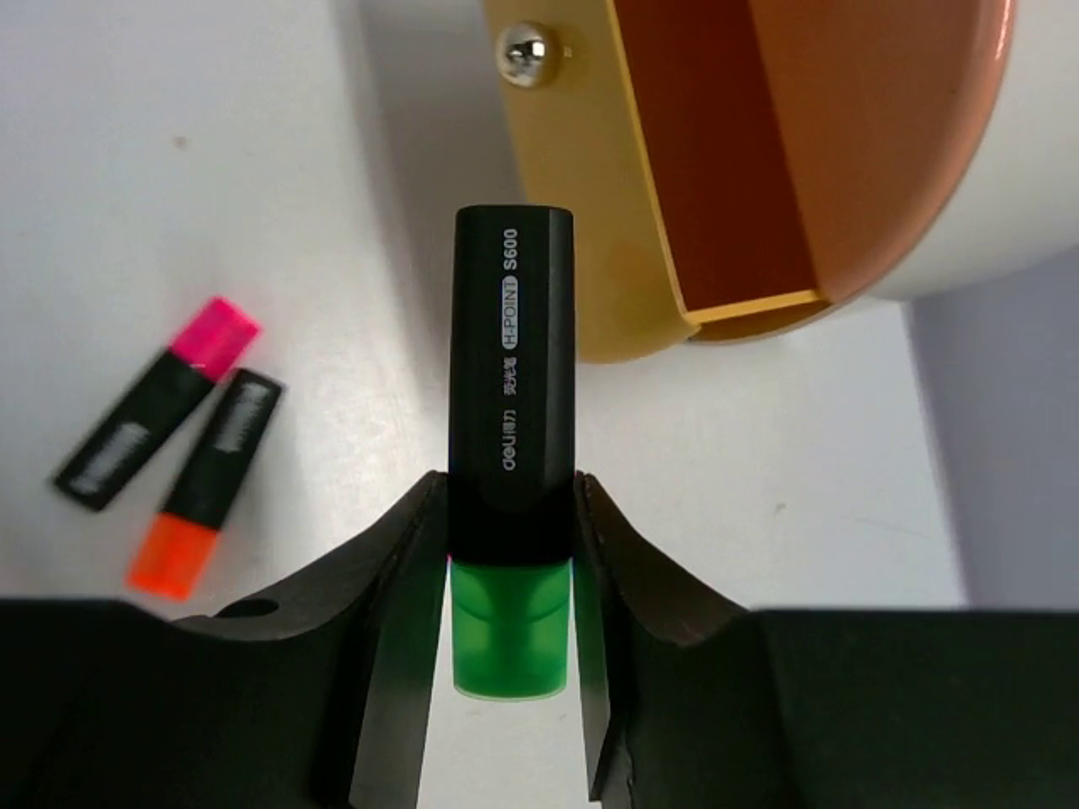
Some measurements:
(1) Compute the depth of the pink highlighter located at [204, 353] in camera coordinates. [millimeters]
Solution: 292
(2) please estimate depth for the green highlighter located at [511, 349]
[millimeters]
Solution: 130
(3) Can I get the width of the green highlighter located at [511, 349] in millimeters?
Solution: 25
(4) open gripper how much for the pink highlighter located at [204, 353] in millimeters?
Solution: 26
